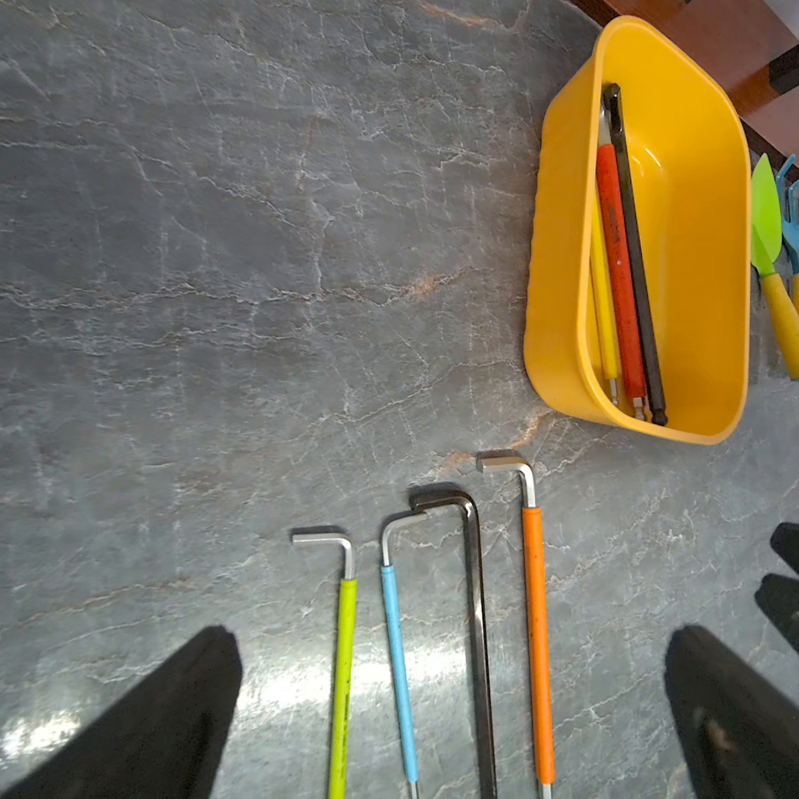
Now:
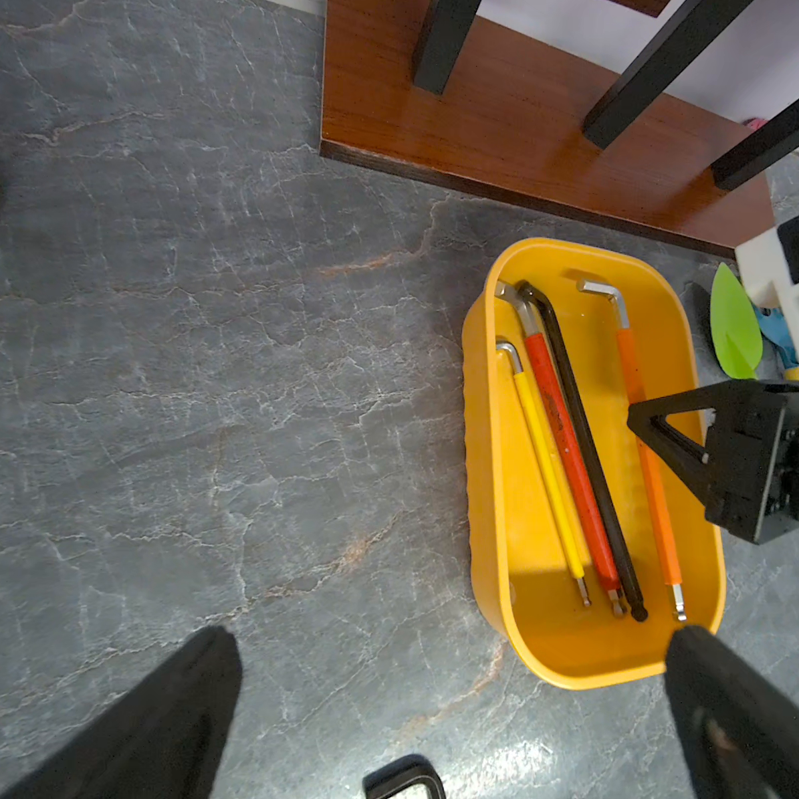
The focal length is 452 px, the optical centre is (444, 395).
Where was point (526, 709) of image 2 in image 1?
[551, 478]
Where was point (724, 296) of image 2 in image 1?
[759, 189]
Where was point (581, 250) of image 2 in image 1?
[683, 58]
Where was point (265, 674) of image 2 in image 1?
[332, 364]
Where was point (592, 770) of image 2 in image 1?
[594, 550]
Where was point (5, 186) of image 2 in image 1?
out of view
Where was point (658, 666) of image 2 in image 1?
[690, 434]
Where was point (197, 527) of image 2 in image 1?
[281, 202]
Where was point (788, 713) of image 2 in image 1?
on the gripper
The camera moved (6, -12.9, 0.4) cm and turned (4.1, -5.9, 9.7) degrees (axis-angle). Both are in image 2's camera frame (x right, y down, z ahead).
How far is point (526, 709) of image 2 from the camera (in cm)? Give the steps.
In image 1: (551, 478)
Lens distortion: small, but non-square pixels can throw off triangulation
Depth by eye ≈ 28.8 cm
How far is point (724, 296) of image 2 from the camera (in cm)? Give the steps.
In image 1: (759, 189)
Lens distortion: small, but non-square pixels can throw off triangulation
Depth by eye ≈ 42.5 cm
